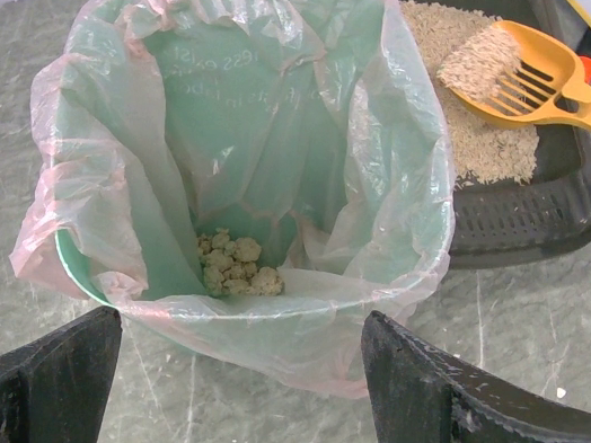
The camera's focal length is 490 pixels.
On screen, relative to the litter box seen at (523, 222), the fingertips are lower.
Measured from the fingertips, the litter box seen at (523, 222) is 40 centimetres away.
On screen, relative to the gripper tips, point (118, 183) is higher.
